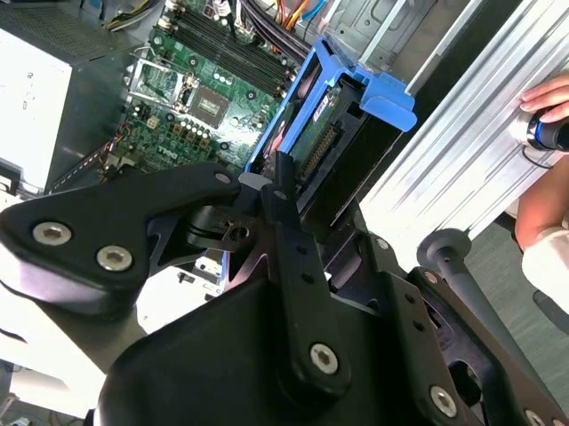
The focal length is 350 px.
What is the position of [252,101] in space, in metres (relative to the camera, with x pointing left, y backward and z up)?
(0.037, -0.422, 0.131)

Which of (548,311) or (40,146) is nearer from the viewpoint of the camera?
(40,146)

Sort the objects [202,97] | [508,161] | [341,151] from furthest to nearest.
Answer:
[508,161], [202,97], [341,151]

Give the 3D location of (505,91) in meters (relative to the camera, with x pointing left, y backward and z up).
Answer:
(-0.269, -0.423, 0.145)

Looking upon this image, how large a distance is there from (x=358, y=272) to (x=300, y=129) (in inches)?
2.53

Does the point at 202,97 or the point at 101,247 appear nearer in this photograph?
the point at 101,247

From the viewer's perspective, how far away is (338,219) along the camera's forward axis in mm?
142

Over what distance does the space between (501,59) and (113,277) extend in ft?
1.582

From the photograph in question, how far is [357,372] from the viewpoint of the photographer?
0.073 meters

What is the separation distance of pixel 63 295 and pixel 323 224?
9.7 centimetres

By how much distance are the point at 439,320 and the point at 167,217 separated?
3.33 inches

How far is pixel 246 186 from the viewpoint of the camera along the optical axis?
0.119 meters

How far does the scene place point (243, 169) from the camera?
46.9cm

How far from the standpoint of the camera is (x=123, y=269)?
0.066 meters

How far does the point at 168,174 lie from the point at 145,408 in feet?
0.206

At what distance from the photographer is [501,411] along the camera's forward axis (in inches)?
3.12

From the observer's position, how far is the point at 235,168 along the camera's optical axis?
1.536 ft

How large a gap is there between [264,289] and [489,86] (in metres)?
0.455

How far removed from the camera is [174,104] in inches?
16.61

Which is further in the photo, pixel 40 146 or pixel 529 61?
pixel 529 61

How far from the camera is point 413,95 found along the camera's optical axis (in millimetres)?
265

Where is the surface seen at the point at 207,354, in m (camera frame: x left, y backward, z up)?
(0.014, -0.063, -0.026)

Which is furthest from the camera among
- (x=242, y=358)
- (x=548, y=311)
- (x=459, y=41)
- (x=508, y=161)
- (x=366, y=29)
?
(x=548, y=311)
